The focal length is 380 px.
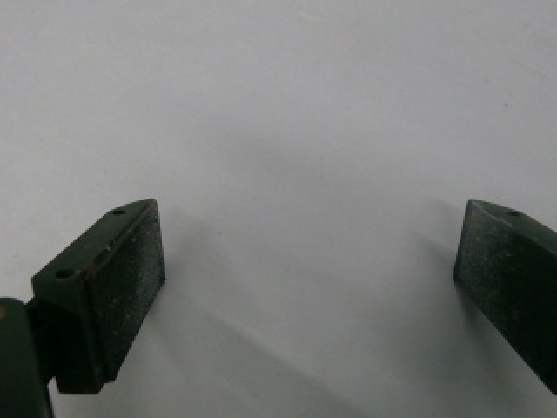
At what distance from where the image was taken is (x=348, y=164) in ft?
0.497

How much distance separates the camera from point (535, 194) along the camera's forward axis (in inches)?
5.78

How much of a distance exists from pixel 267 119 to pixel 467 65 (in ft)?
0.312

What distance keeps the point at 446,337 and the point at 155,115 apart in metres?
0.140

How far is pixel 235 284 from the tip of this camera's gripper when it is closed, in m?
0.037

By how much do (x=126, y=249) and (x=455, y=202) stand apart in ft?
0.394

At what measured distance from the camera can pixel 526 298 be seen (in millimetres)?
79

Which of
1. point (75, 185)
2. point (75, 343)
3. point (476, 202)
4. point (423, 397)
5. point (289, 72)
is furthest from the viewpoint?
point (289, 72)

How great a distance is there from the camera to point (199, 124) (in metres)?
0.158

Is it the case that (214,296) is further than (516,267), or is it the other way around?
(214,296)

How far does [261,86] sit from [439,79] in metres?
0.079

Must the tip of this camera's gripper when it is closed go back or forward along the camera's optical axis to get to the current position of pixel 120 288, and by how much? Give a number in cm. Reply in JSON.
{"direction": "back", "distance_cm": 3.3}

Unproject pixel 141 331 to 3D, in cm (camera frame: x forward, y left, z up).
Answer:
(12.7, 4.6, -4.1)

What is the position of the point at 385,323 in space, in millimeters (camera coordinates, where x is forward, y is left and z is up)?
(129, -36, -39)

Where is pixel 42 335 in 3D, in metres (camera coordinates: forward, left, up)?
(0.067, 0.042, -0.022)

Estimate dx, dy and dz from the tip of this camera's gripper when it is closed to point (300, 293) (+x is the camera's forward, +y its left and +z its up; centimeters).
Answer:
(2.0, 0.1, -2.3)

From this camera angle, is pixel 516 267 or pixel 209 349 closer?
pixel 516 267

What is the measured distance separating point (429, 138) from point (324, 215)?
2.22 inches

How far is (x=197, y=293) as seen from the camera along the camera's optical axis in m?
0.132

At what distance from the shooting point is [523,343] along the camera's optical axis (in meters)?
0.080

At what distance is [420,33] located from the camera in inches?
6.99

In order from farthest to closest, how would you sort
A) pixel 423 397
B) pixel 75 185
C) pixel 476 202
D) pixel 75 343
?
pixel 75 185 → pixel 423 397 → pixel 476 202 → pixel 75 343

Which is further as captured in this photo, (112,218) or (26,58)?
(26,58)

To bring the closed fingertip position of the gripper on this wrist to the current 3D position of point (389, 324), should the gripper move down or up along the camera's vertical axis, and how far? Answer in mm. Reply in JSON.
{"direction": "down", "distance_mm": 33}

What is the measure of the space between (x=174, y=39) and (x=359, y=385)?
0.537 ft

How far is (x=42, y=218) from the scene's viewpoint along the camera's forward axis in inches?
5.59

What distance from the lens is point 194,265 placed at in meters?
0.136
